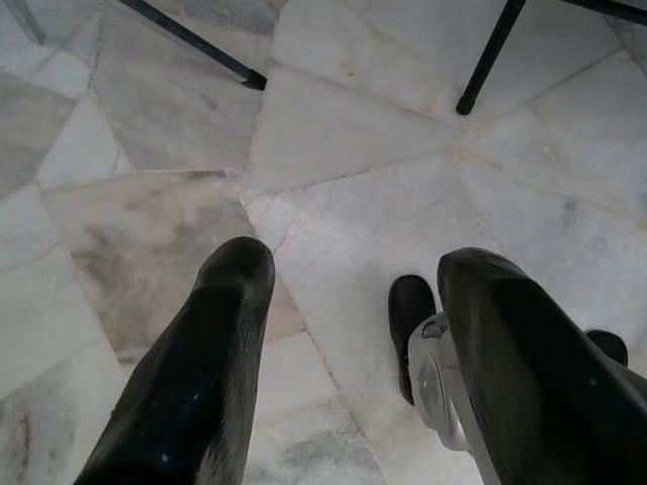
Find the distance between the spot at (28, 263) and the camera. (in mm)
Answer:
707
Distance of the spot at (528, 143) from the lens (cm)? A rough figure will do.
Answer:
64
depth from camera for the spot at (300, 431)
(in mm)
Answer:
631
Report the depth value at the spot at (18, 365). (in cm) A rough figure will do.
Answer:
70
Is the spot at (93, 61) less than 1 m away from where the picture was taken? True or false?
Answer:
true
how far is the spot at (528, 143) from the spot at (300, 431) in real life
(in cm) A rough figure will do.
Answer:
57
